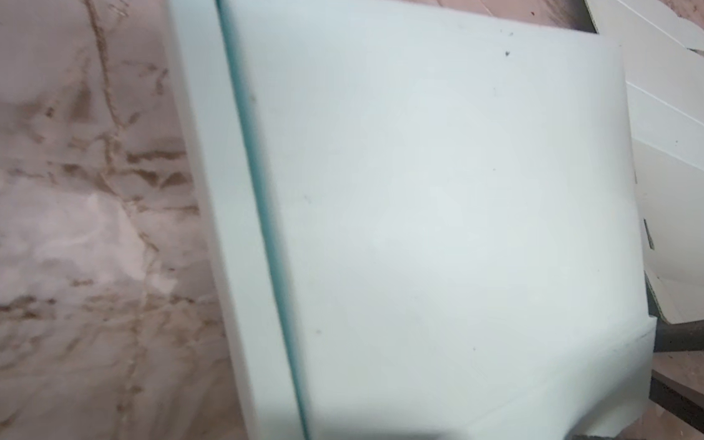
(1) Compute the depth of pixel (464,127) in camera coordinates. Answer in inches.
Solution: 4.7in
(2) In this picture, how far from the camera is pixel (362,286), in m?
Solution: 0.095m
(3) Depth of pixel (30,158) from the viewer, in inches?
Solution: 5.3in
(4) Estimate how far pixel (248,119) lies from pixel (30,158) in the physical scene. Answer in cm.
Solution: 8.1cm
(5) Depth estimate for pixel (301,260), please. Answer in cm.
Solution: 9.0cm
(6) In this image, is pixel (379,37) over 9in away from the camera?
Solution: no
